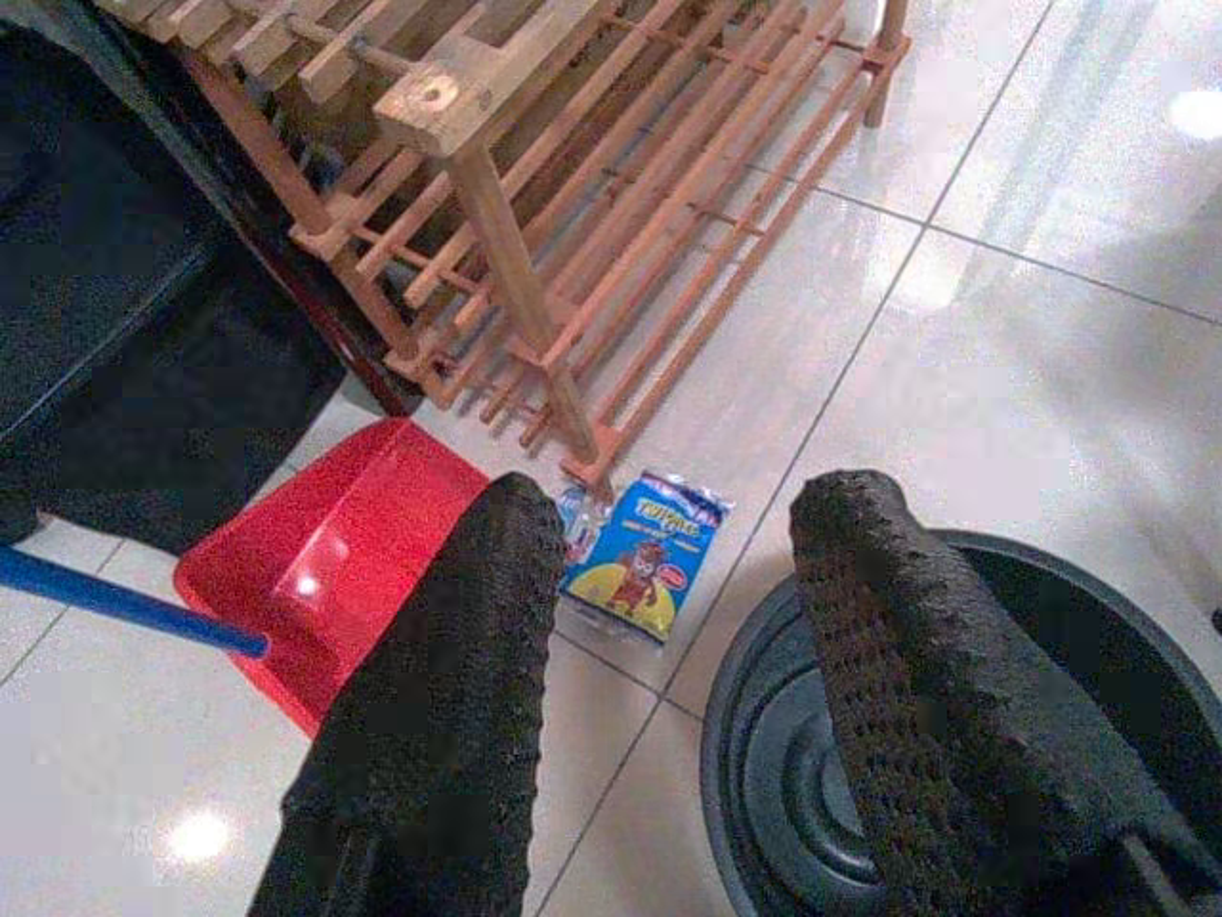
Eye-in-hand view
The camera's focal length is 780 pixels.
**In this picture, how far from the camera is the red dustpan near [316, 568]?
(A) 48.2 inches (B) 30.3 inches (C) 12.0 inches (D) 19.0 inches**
B

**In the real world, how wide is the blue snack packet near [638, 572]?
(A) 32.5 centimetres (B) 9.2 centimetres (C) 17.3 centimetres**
B

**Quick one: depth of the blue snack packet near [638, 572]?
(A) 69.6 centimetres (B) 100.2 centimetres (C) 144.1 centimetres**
A

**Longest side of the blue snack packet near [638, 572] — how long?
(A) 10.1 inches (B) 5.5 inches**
B

